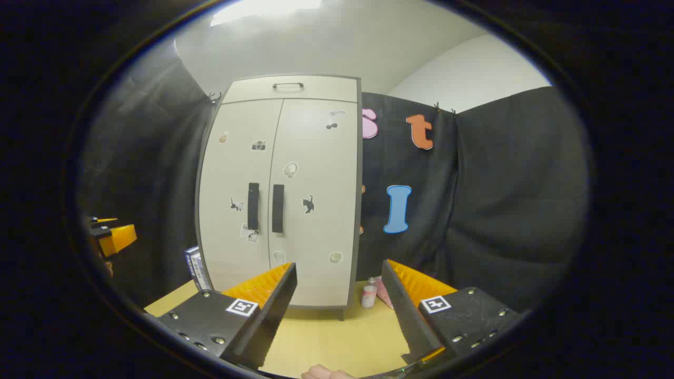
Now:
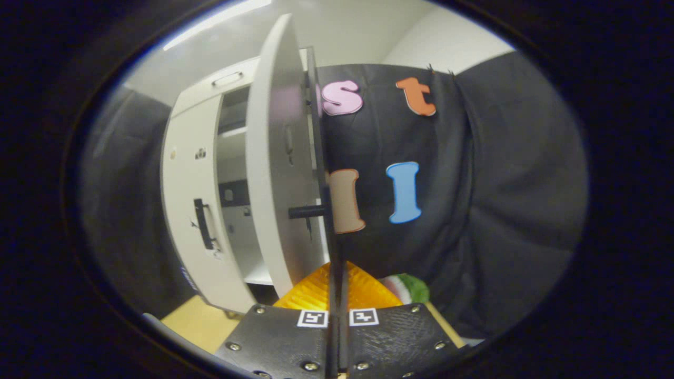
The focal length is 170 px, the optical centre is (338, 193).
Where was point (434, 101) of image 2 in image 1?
[433, 137]
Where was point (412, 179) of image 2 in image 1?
[405, 200]
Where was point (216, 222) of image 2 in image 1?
[263, 208]
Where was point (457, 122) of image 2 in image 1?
[448, 157]
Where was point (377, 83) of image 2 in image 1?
[392, 116]
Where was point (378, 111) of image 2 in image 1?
[388, 140]
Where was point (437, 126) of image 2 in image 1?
[431, 159]
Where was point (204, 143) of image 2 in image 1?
[264, 137]
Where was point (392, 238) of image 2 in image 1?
[382, 245]
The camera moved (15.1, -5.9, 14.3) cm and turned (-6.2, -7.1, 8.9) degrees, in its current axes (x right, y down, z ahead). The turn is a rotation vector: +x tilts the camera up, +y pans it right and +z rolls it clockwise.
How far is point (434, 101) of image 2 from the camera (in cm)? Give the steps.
In image 1: (433, 137)
Lens distortion: too large to triangulate
Depth by eye ≈ 64.5 cm
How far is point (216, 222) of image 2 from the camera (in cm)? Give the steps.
In image 1: (263, 208)
Lens distortion: too large to triangulate
Depth by eye ≈ 33.9 cm
